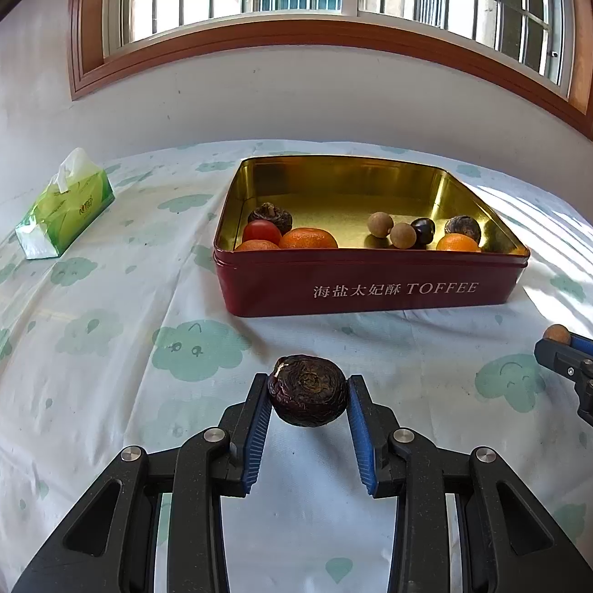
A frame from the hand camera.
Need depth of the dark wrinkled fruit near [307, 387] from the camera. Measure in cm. 10.6 cm
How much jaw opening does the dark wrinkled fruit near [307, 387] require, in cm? 3.1 cm
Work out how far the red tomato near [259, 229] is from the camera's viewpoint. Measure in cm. 20.3 cm
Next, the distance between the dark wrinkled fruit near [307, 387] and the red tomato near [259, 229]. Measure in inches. 5.4 in
